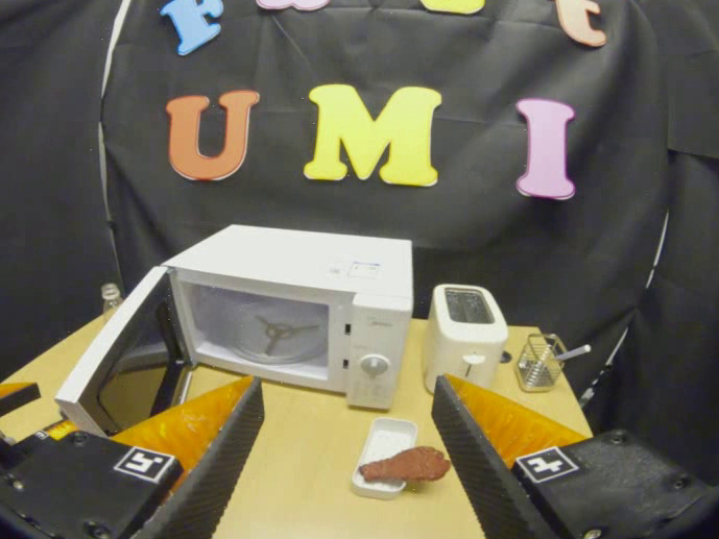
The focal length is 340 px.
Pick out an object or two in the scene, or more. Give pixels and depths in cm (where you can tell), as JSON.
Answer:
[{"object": "toaster", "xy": [463, 324], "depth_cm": 55.0}, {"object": "table", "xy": [313, 517]}, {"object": "microwave", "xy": [303, 297], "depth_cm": 47.9}, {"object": "white tray", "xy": [379, 448], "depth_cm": 45.1}]

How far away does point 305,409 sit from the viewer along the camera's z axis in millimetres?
538

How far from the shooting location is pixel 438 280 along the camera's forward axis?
0.926 meters

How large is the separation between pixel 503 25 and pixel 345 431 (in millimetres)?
1182

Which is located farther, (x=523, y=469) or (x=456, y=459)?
(x=456, y=459)

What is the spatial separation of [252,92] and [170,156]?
354 mm

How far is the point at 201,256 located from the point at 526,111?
2.885ft

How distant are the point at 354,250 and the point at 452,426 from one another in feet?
1.710

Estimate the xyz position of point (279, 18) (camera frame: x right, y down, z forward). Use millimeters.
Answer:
(-227, -859, 704)

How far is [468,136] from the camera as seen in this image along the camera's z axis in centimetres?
78.6

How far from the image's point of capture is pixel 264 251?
23.52 inches

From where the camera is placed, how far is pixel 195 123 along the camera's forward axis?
0.826m

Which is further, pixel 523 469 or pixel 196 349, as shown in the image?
pixel 196 349

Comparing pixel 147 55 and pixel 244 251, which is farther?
pixel 147 55

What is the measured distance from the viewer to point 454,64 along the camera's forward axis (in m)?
0.718

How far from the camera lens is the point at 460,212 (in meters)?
0.850

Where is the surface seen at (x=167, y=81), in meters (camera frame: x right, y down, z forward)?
(-0.615, -0.689, 0.780)

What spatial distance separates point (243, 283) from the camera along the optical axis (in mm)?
488
